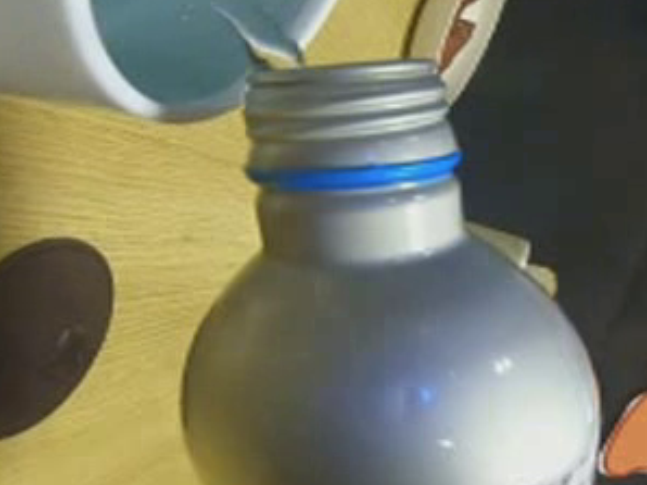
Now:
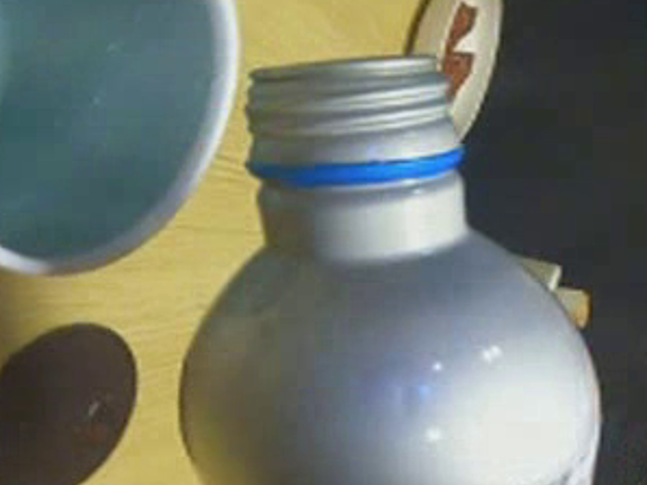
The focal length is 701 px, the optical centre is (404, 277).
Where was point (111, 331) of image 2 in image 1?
[95, 250]
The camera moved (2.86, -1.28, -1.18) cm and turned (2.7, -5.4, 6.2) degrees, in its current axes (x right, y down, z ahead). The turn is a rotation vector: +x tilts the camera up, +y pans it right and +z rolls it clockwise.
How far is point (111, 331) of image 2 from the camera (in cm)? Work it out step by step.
In image 1: (95, 250)
Lens distortion: too large to triangulate
Estimated depth ≈ 32.8 cm
